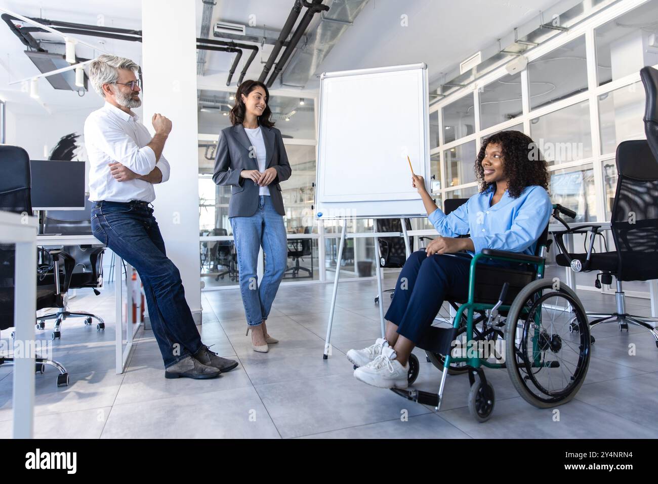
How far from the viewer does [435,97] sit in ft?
24.0

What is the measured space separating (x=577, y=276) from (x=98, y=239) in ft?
19.2

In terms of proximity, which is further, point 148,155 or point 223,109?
point 223,109

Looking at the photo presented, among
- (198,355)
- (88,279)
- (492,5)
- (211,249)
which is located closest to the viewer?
(198,355)

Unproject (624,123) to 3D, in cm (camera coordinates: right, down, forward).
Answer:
(327, -131, 464)

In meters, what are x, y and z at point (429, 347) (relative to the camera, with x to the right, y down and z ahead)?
(0.37, 0.38, 1.53)

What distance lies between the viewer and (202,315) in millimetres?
3883

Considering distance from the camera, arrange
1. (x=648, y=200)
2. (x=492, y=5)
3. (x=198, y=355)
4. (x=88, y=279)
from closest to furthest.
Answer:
(x=198, y=355)
(x=648, y=200)
(x=88, y=279)
(x=492, y=5)

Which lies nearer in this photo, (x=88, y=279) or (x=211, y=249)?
(x=88, y=279)

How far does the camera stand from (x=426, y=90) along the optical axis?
2283 mm

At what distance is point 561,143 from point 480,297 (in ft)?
16.3

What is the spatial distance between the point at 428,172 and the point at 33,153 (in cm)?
812

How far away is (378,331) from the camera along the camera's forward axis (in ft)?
9.80

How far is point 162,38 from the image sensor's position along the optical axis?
3391 millimetres

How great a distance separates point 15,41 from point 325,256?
17.0ft

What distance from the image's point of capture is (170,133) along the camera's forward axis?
3424 mm

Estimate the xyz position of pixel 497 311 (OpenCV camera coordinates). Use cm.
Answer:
(62, 26, 155)

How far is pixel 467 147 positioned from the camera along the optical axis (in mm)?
7020

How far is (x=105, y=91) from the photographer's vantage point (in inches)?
77.9

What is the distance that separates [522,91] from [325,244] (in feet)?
11.8

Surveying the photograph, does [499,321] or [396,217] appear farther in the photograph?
[396,217]

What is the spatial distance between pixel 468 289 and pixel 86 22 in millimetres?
6032

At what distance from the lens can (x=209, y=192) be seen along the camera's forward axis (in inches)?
255
